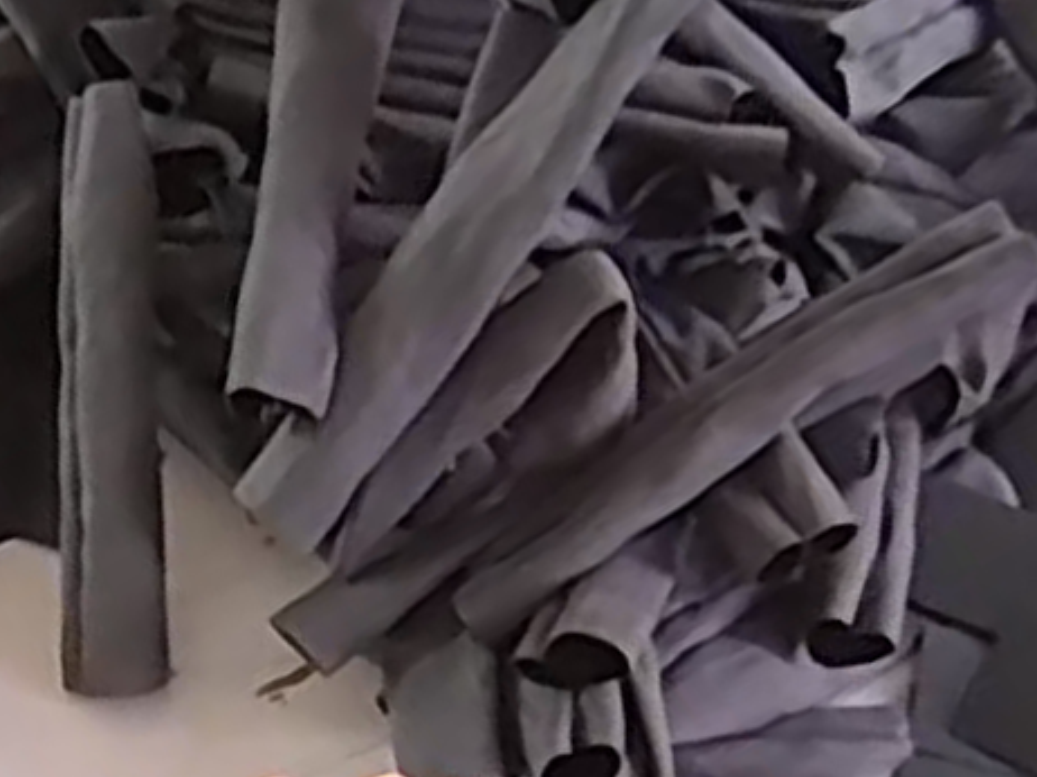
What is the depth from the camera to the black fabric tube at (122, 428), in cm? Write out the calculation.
Edge pixels: (114, 82), (114, 700)
Actual size across the line of sight ≈ 19.4 cm
Size in pixels = 700 - 82 = 618 px
Focal length ≈ 1670 px
Distance from the camera = focal length × actual size / size in pixels = 1670 × 19.4 / 618 = 52.4 cm
